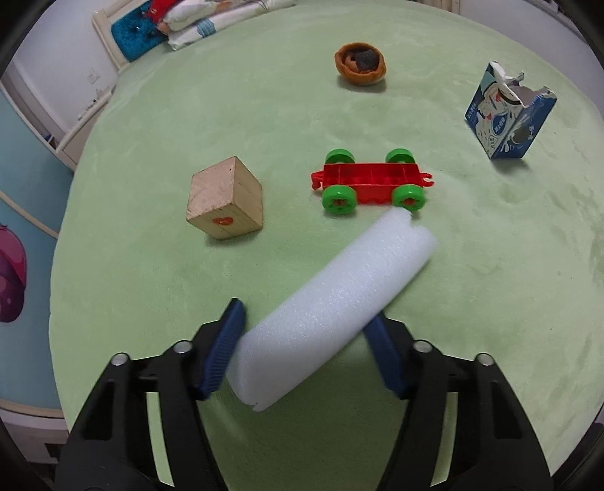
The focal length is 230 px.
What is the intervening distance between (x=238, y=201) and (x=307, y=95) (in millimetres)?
161

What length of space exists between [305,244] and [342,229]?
23mm

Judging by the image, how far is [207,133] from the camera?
0.667 ft

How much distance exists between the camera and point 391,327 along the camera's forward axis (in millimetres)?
87

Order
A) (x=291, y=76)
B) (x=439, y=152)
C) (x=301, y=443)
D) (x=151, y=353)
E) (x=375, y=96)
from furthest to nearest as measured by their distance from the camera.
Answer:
(x=291, y=76) → (x=375, y=96) → (x=439, y=152) → (x=151, y=353) → (x=301, y=443)

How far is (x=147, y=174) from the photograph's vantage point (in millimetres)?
196

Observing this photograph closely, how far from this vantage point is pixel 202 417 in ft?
0.314

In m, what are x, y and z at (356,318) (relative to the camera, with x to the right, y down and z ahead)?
(0.023, 0.031, 0.094)

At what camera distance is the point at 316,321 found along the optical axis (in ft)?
0.303

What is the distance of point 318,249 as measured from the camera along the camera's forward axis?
12.9 cm

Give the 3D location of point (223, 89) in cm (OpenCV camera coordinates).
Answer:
(-10.9, -21.2, 25.1)

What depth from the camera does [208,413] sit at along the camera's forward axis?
0.318ft

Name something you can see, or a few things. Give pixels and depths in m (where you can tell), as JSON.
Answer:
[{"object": "white foam roll", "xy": [336, 302], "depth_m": 0.094}, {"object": "red toy car", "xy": [372, 183], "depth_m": 0.127}, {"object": "bed", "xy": [491, 287], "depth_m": 0.100}, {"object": "wood block", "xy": [225, 198], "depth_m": 0.117}, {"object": "brown cup", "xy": [361, 64], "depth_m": 0.187}, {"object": "torn blue carton", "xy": [506, 117]}]

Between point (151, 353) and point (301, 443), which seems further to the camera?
point (151, 353)

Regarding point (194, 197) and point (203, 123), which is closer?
point (194, 197)

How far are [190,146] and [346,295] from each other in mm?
205

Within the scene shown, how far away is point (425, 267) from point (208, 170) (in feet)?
0.457

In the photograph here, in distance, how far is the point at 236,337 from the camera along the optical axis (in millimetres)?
99
